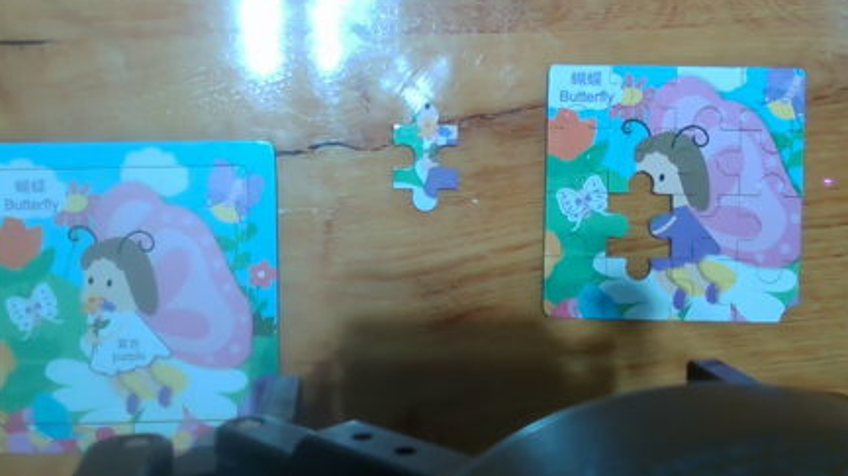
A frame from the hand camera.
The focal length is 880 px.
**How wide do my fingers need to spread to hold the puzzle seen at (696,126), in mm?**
119 millimeters

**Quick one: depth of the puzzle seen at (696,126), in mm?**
422 millimeters

